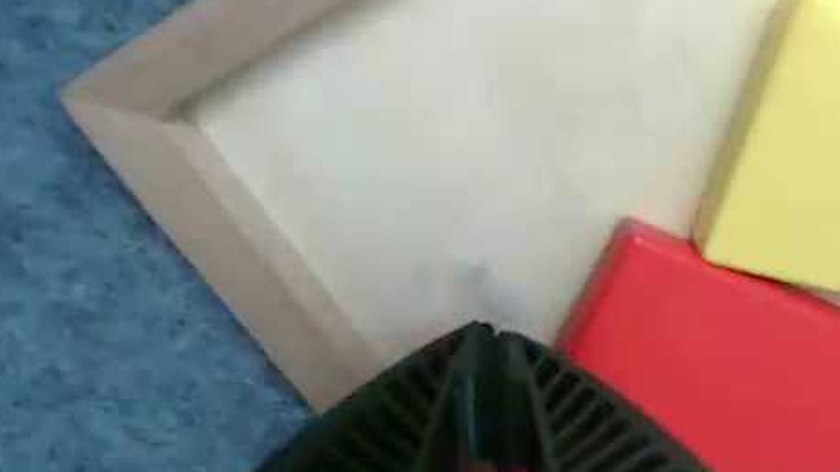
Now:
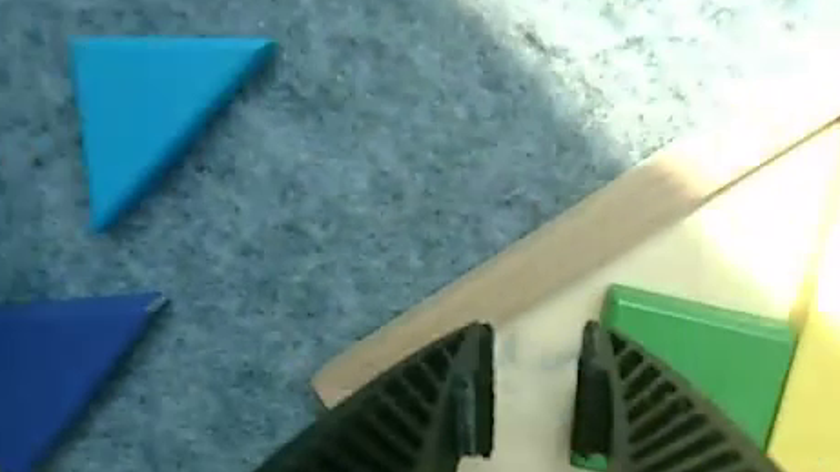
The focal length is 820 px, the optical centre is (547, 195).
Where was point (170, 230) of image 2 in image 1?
out of view
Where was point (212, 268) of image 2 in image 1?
out of view
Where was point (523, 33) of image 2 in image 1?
out of view
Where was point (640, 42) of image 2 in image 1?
out of view
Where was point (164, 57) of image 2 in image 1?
out of view
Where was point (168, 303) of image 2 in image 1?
out of view
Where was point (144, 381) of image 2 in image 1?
out of view
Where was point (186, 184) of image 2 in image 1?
out of view
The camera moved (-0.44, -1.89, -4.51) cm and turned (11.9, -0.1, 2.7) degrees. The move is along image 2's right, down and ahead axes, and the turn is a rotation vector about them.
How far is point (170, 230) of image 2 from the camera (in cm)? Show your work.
Match in image 1: out of view, so can't triangulate
Depth ≈ 15.7 cm
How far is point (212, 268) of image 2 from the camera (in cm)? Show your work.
Match in image 1: out of view, so can't triangulate
Depth ≈ 15.8 cm
